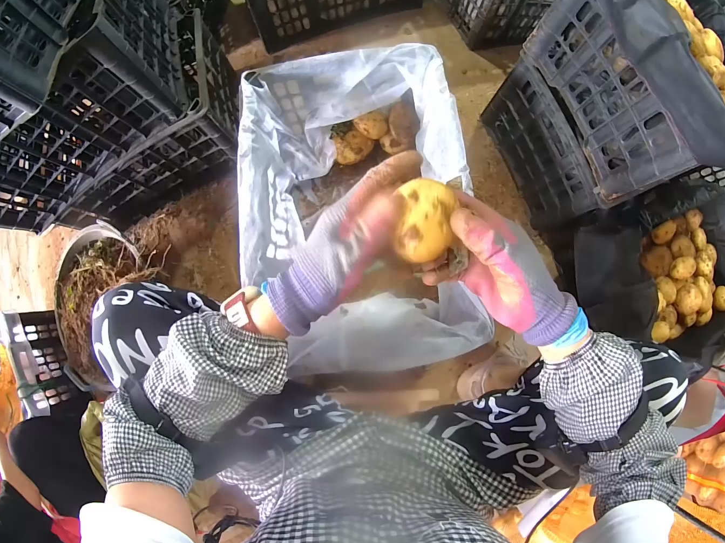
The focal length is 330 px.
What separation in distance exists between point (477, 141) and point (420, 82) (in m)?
0.328

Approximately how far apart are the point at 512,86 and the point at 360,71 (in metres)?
0.337

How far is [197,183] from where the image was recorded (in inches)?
29.82

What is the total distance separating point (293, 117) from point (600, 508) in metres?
0.831

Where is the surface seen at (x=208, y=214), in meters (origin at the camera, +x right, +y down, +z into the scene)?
(-0.390, -0.141, 0.766)

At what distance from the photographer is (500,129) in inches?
28.45

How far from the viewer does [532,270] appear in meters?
0.244

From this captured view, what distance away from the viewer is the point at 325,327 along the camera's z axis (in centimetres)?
54.2

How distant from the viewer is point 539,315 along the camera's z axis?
0.241 m

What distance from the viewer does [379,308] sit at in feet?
1.970

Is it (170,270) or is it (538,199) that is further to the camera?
(170,270)

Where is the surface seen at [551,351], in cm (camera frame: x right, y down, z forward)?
(16.5, 7.2, 25.4)

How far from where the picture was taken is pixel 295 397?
43.9cm

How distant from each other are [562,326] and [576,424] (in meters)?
0.105

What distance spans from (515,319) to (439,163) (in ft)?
1.073

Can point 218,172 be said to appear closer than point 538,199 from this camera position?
No

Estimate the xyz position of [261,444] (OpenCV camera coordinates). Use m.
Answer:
(-0.134, 0.219, 0.371)

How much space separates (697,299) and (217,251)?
115.7 centimetres

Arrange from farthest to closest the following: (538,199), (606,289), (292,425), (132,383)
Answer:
(538,199) → (606,289) → (292,425) → (132,383)

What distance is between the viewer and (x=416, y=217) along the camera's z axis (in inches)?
9.24

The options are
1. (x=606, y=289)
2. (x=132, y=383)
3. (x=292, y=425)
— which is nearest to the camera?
(x=132, y=383)

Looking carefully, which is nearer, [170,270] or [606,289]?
[606,289]

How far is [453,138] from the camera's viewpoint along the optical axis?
1.542 feet
